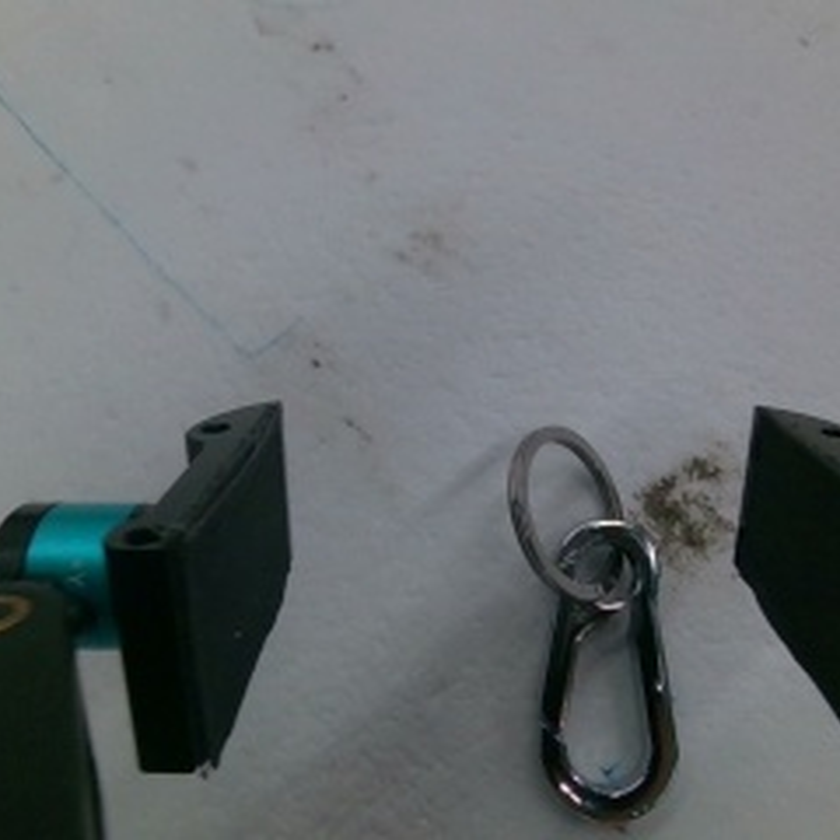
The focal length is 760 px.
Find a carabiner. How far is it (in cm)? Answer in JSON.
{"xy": [617, 803], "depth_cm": 12.8}
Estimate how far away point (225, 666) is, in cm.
7.7
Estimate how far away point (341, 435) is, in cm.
14.6
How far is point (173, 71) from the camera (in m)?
0.168
